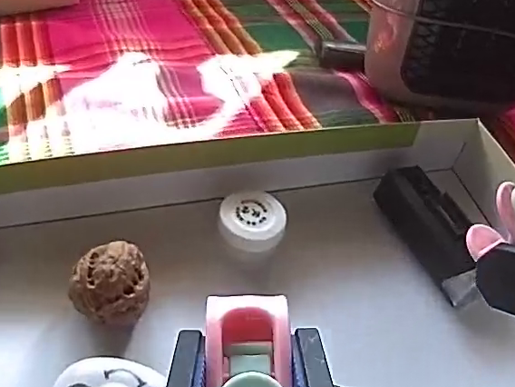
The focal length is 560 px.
Can you tell me if the walnut is right or left of the white round cap at (253,220) in this shot?
left
Is the white round cap at (253,220) small enough across to fit between gripper fingers set to 1 cm? Reply YES or NO.
NO
Do you think the walnut is too wide for the gripper fingers if they open to 4 cm? Reply YES or NO.
NO
